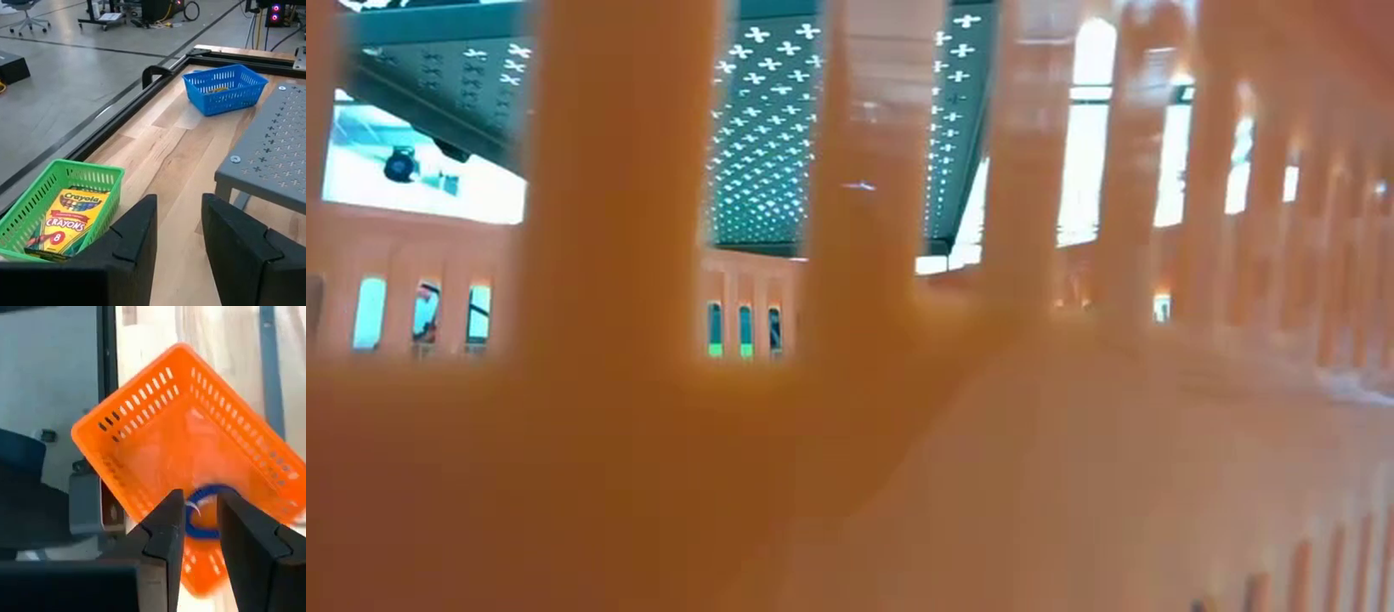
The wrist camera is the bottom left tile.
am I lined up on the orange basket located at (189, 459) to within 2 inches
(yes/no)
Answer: yes
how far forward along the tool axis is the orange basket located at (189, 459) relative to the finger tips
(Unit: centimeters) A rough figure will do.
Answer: 13 centimeters more.
